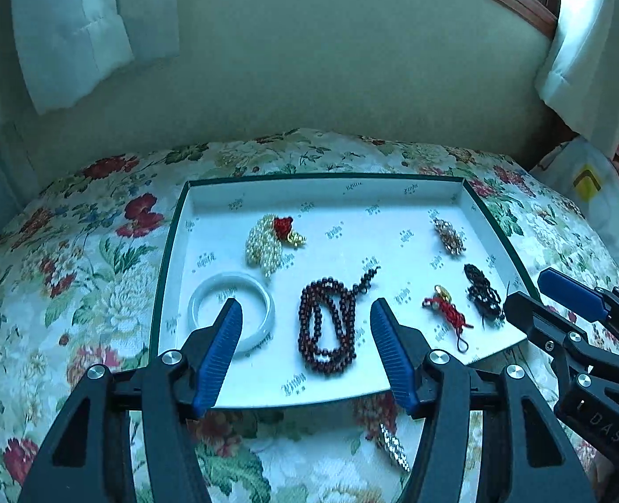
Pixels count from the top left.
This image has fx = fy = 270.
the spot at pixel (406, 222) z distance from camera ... 28.7 cm.
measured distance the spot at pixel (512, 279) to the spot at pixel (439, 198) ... 13.9 cm.
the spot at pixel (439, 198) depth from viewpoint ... 31.5 cm.
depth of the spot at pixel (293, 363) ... 18.8 cm.
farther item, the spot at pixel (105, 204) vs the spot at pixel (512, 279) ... The spot at pixel (105, 204).
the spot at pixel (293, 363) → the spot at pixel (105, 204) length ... 33.1 cm.
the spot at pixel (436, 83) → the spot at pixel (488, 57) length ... 15.5 cm.
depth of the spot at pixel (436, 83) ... 42.7 cm.
